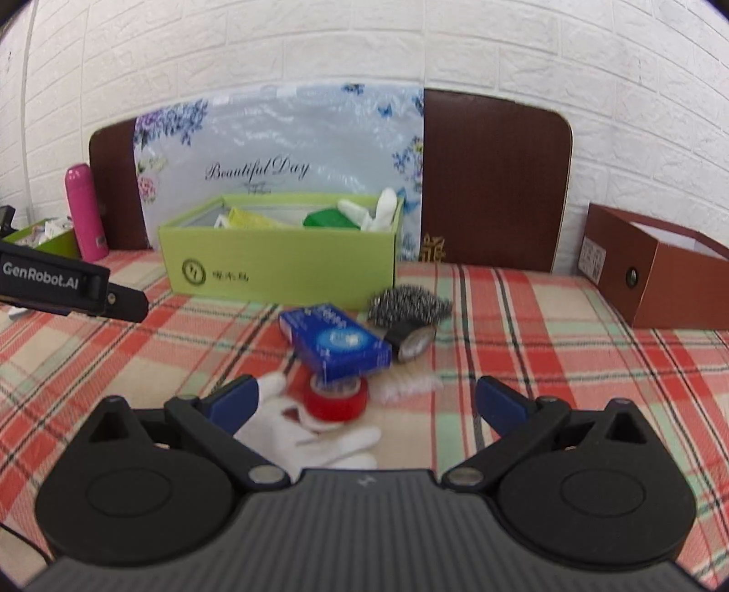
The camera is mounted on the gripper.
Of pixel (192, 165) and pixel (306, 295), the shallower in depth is pixel (306, 295).
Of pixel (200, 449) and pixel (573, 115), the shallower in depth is pixel (200, 449).
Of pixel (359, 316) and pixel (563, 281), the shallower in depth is pixel (359, 316).
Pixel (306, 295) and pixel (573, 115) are 44.8cm apart.
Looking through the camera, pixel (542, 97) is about 37.0cm away.
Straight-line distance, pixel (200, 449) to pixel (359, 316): 28.5cm.
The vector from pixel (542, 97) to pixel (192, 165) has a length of 53.8cm.
